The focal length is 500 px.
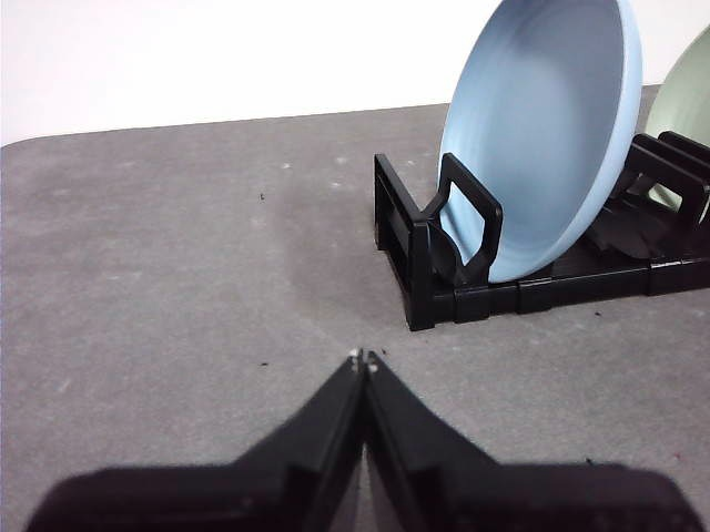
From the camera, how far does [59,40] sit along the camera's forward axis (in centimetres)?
63.9

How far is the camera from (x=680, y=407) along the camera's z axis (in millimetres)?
265

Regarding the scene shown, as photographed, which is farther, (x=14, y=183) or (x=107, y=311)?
(x=14, y=183)

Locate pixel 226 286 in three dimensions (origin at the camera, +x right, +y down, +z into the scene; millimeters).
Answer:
(-101, 15, 371)

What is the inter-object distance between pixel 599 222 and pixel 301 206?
0.854 ft

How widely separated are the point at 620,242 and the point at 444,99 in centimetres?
47.4

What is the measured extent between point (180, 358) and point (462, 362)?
6.71 inches

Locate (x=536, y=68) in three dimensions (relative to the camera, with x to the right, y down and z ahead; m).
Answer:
(0.120, -0.138, 0.352)

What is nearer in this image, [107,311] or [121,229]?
[107,311]

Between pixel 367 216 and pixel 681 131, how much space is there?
0.909 ft

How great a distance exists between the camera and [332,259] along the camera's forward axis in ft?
1.313

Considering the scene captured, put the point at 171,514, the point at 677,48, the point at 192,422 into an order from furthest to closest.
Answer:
the point at 677,48 > the point at 192,422 > the point at 171,514

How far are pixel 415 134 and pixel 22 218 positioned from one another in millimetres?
443

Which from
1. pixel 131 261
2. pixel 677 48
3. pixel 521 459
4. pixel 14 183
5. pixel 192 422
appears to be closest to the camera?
pixel 521 459

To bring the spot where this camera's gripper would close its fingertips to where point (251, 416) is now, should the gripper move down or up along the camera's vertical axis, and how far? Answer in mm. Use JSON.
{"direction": "down", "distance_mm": 50}

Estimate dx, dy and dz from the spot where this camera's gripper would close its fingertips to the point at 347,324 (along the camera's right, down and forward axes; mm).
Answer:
(-12, 8, 209)

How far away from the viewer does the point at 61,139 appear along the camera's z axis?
675mm

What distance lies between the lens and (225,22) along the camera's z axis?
666 mm

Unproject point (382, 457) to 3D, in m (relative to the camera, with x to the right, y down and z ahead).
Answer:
(0.003, 0.036, 0.094)

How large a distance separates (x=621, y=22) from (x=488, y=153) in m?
0.158

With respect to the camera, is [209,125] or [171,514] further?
[209,125]

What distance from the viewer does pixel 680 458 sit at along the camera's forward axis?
0.239m

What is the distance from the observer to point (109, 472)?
5.7 centimetres

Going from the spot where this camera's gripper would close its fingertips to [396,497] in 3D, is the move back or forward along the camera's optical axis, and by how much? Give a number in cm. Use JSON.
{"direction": "back", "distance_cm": 4.1}

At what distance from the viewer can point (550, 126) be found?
330 millimetres

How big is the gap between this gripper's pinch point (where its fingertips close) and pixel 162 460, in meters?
0.172

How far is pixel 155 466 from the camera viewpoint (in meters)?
0.245
